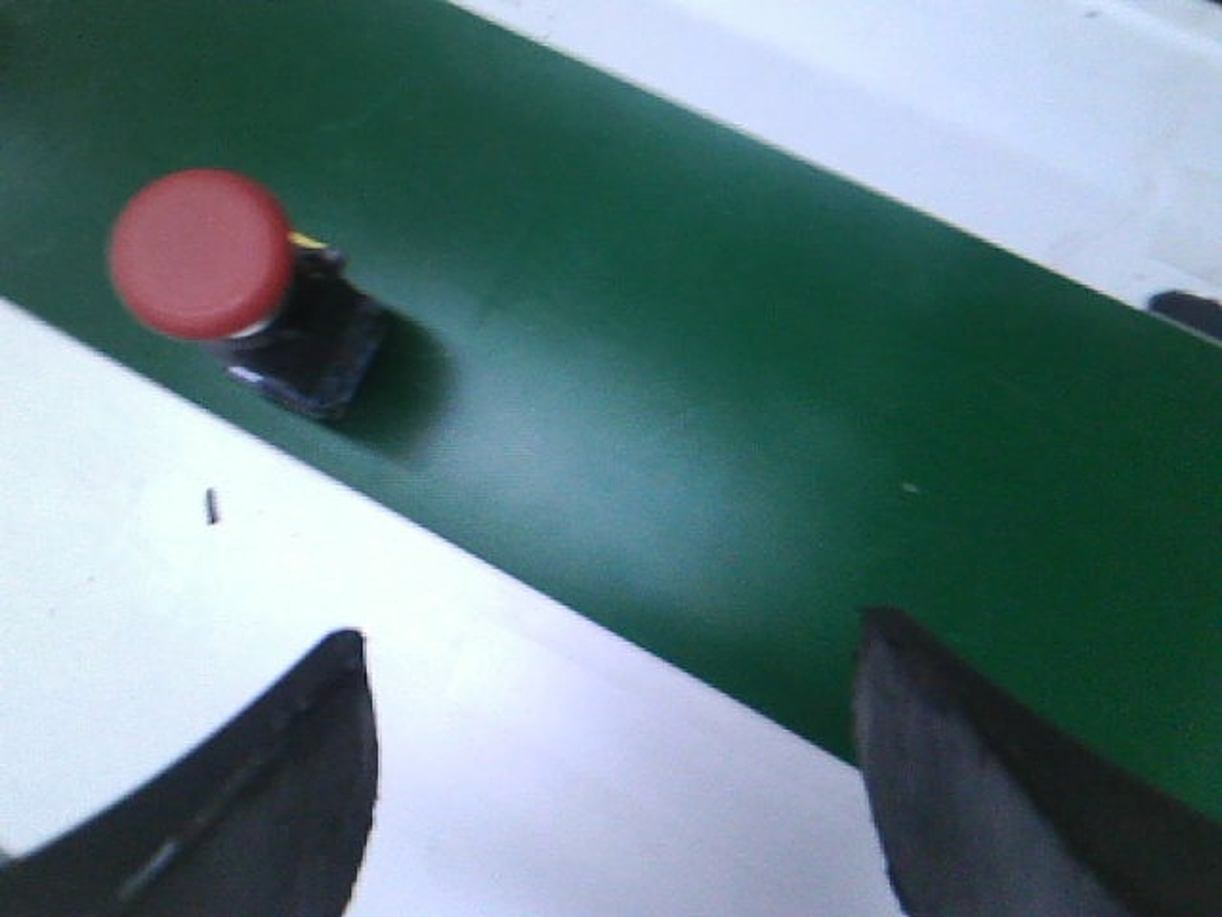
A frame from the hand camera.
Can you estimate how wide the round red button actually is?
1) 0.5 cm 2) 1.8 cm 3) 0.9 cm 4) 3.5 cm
4) 3.5 cm
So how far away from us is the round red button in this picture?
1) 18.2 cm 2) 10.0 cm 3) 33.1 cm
1) 18.2 cm
